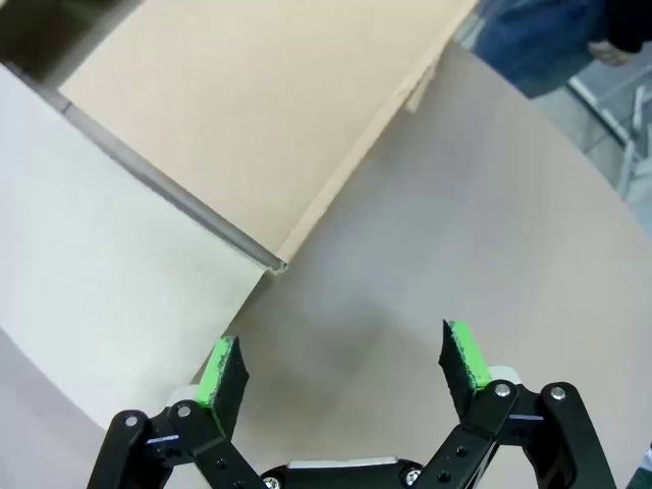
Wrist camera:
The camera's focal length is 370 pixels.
The distance between the camera and point column 340, row 336 comes out to 24.9 centimeters.
The distance from point column 543, row 247 to point column 593, row 410 is 17.2 centimeters.
Seen from the camera, point column 7, row 325 lies at a depth of 12.8 centimeters.
